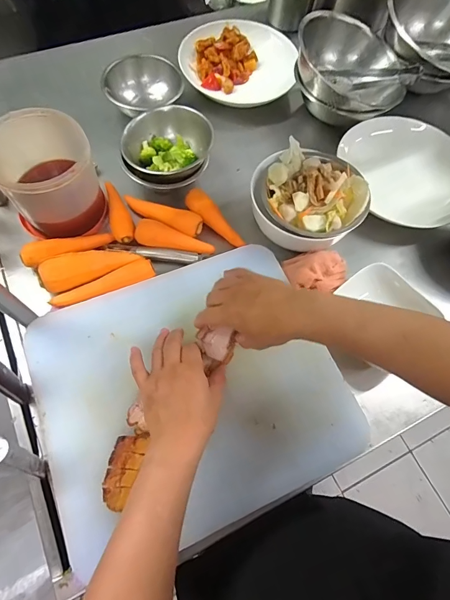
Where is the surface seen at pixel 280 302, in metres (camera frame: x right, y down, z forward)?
(0.060, 0.003, 0.380)

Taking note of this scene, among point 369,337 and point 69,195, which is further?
point 69,195

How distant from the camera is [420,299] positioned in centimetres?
52.3

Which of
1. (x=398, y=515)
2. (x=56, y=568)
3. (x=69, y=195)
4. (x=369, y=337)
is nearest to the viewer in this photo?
(x=369, y=337)

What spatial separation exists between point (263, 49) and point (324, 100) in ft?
0.74

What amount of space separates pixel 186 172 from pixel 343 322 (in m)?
0.39

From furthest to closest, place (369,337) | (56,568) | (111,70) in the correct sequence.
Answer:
(111,70) → (56,568) → (369,337)

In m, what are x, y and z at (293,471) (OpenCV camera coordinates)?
(0.087, 0.217, 0.439)

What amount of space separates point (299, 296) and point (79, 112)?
0.65 meters

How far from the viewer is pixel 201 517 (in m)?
0.39

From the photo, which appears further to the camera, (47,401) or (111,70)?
(111,70)

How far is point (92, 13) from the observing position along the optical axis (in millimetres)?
1101

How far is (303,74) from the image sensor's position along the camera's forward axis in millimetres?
669

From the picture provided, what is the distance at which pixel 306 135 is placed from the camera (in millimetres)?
743

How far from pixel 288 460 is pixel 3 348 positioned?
0.43 meters

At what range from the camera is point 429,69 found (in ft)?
2.26

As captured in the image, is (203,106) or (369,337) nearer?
(369,337)

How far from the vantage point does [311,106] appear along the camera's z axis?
69.6 cm

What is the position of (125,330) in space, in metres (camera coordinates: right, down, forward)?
(-0.143, 0.043, 0.499)

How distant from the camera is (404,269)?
0.61 meters

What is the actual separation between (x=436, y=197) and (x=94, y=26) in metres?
1.18

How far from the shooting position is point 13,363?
502 millimetres

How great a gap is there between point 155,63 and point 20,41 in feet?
4.42
